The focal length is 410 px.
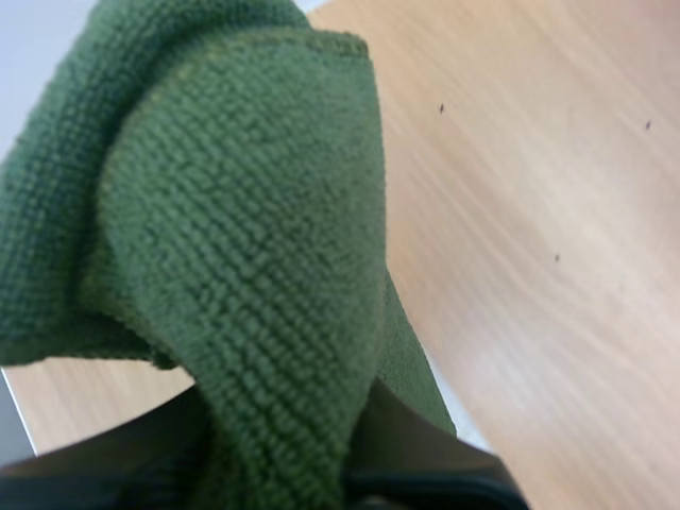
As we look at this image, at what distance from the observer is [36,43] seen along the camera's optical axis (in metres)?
0.23

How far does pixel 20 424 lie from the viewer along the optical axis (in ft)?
0.80

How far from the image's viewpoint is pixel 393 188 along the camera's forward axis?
0.26 metres

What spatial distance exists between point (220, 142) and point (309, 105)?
0.060 feet

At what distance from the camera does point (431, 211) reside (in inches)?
10.10

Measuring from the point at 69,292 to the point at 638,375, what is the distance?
10.81 inches

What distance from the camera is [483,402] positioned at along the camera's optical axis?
234mm

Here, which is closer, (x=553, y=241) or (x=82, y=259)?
(x=82, y=259)

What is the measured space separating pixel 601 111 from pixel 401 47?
137 millimetres

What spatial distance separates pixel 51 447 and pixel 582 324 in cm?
31.9

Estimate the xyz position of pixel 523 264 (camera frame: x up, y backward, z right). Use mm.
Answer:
(-7, -248, 106)

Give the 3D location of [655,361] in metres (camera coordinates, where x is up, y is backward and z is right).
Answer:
(-0.062, -0.234, 0.175)

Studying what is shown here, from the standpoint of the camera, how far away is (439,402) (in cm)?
23.3

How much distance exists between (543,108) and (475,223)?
0.298ft

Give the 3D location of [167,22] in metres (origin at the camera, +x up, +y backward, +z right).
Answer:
(0.040, -0.071, -0.031)

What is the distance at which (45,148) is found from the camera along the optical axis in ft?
0.22

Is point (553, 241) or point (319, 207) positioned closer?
point (319, 207)

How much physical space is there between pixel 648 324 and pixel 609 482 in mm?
91

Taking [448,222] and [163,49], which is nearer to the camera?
[163,49]

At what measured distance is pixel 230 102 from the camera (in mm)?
68

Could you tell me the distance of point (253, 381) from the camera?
63 millimetres
